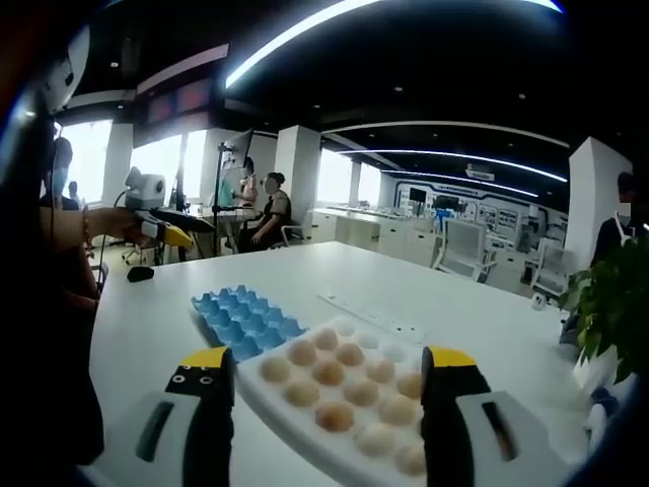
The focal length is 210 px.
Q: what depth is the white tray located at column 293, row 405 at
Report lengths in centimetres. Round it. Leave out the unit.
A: 20
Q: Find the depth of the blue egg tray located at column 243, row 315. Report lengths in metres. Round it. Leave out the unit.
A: 0.38
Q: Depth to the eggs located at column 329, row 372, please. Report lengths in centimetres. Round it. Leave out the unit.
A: 24
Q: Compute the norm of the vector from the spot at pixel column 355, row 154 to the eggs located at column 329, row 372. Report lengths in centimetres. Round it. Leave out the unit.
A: 655
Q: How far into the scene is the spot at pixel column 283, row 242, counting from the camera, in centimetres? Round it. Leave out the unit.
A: 222
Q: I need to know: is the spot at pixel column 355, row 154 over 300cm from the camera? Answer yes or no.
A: Yes.
